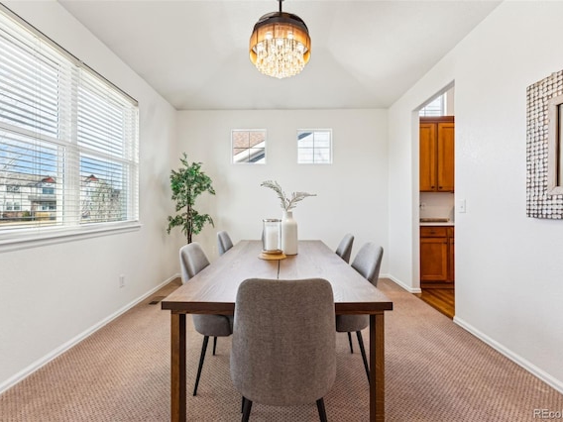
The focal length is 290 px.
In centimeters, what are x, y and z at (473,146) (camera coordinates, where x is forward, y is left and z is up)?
(266, -172, 58)

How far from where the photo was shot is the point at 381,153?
4647 millimetres

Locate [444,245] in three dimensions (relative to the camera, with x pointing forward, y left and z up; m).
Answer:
(4.09, -2.25, -0.47)

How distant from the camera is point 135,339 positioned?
2.49 m

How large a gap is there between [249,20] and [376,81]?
5.96ft

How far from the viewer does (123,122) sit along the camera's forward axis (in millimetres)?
3263

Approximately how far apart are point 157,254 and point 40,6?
274cm

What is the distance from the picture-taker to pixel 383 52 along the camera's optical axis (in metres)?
3.21

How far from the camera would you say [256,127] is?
4655 millimetres

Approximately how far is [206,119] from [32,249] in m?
3.21

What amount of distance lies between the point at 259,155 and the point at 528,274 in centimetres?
361

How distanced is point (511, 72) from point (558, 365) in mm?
2000

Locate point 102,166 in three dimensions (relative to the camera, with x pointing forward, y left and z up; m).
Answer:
(2.88, 1.76, 0.43)

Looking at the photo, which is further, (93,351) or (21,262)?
(93,351)

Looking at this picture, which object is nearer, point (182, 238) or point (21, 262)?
point (21, 262)

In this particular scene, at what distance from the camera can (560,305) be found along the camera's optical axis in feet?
5.93

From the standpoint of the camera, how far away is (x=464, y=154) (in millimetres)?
2784

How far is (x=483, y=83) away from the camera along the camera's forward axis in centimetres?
250

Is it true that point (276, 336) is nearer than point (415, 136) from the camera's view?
Yes

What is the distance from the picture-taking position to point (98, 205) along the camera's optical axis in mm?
2802

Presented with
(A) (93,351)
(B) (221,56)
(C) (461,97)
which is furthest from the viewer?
(B) (221,56)

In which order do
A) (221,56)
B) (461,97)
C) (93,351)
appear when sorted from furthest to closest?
1. (221,56)
2. (461,97)
3. (93,351)

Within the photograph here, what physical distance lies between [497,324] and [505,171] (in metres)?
1.20
